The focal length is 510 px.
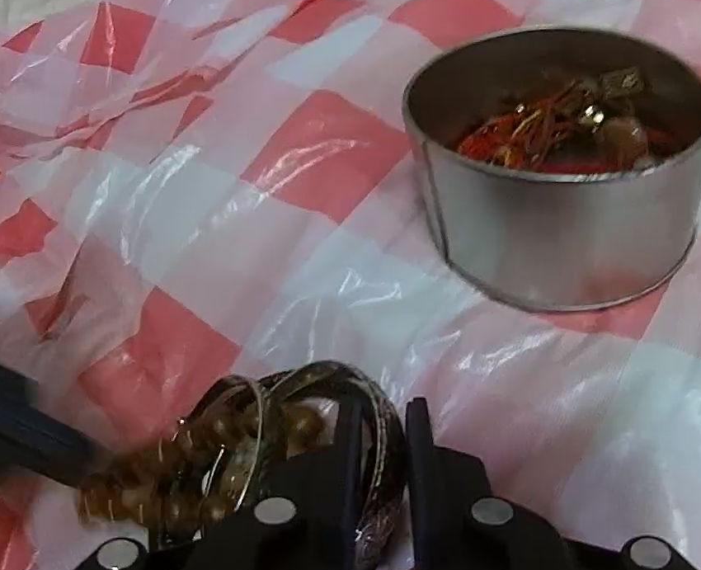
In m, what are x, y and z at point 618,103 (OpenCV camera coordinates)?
(0.101, -0.070, 0.165)

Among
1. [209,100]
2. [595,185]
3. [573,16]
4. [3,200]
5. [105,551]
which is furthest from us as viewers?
[3,200]

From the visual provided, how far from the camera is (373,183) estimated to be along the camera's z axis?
193mm

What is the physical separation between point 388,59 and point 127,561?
22.0 cm

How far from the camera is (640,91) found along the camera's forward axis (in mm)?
157

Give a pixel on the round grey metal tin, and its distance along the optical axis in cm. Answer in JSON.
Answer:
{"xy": [563, 200], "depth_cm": 11.5}

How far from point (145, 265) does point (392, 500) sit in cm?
15.3

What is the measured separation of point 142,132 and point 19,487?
21.5 centimetres

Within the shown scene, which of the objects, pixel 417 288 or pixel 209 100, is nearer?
pixel 417 288

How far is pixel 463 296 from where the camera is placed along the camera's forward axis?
6.26 inches

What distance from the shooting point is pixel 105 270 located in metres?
0.22

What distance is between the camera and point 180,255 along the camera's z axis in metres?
0.20

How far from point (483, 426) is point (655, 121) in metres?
0.13

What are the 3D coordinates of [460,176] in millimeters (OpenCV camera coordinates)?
(29, -29, 129)

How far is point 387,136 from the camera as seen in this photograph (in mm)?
204

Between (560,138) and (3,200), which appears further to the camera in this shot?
(3,200)

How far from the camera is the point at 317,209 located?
0.19m

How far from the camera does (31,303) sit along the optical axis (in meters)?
0.24
